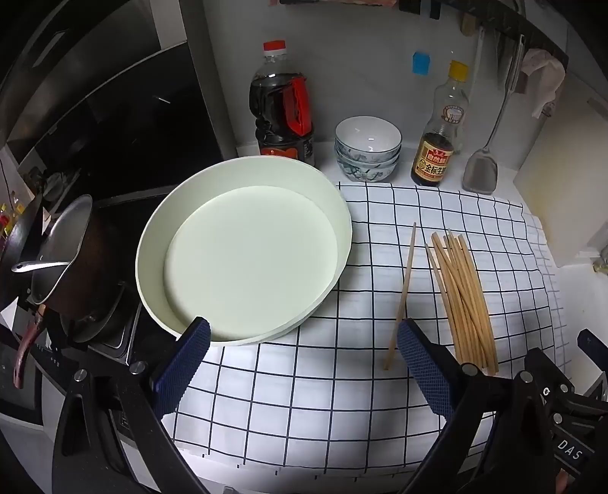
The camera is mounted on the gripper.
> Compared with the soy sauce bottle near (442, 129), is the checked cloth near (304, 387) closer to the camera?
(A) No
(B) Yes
B
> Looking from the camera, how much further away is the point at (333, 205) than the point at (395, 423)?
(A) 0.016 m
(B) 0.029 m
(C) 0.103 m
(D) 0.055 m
C
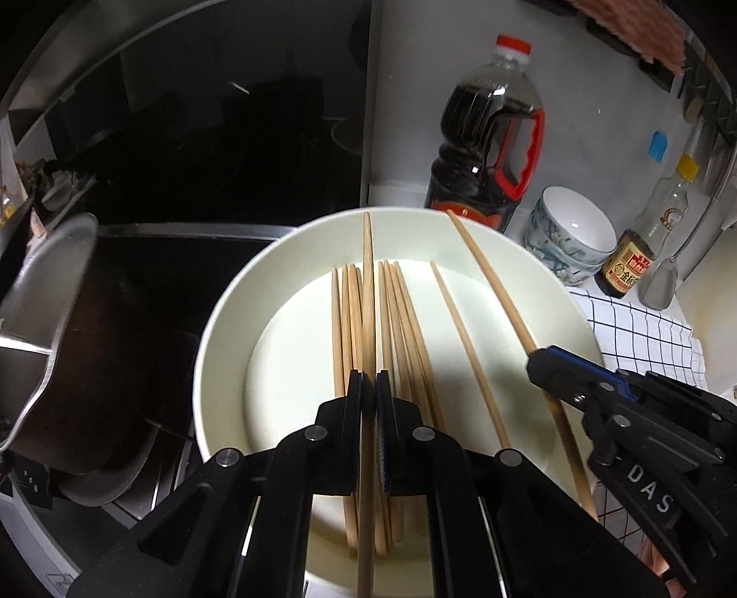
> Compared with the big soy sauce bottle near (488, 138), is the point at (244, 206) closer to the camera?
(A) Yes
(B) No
B
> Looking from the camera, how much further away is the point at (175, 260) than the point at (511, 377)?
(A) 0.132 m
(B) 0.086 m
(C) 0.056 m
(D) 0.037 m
B
